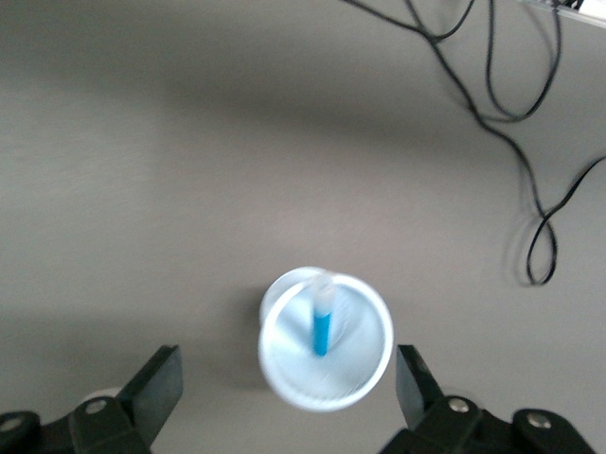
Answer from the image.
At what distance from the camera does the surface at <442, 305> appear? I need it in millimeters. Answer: 368 mm
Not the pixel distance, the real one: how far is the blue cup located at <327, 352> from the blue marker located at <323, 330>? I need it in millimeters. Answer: 63 mm
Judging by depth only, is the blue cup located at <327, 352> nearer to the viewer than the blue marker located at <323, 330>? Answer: no
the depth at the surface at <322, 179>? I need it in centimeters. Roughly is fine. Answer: 35 cm
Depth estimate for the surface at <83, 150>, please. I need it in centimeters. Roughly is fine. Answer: 31 cm
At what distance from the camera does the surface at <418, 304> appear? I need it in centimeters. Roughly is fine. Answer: 36 cm
